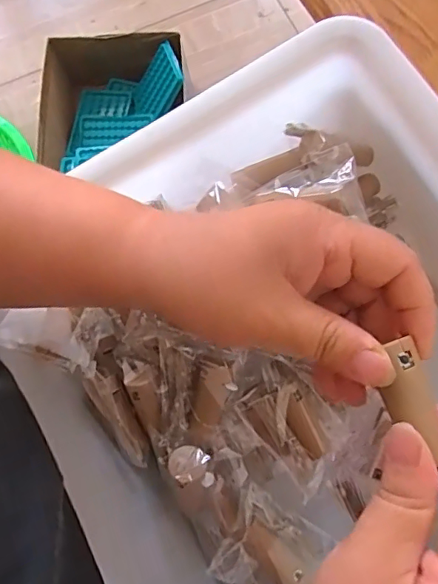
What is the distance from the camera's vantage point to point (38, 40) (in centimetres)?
93.2

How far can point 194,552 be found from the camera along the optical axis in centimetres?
33.8

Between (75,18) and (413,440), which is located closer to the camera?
(413,440)

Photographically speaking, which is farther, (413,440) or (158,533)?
(158,533)

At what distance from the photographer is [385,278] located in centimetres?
19.6

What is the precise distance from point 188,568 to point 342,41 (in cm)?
33.1

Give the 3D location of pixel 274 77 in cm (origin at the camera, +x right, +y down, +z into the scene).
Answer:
(3.2, -12.4, 27.6)

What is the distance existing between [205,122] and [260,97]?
3.7 centimetres

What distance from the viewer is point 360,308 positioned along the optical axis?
0.221 meters

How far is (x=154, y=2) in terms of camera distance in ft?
3.071

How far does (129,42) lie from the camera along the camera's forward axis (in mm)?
774

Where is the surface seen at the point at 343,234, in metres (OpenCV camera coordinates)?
(0.049, -0.023, 0.191)

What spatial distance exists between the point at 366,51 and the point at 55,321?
0.809 feet

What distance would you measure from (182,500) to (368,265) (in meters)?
0.228

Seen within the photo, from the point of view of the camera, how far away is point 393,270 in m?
0.193

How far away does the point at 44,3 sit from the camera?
0.938 meters

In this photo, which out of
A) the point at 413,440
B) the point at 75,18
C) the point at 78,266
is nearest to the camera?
the point at 413,440

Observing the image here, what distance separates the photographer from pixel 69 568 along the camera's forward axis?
0.707ft

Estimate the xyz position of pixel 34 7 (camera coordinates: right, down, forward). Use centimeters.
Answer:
(-35.9, -55.4, 93.9)

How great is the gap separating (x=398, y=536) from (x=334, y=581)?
0.093 feet

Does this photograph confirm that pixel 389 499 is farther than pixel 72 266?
No

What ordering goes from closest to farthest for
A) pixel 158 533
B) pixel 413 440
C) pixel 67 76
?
pixel 413 440 → pixel 158 533 → pixel 67 76

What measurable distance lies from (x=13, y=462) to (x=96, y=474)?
73 millimetres
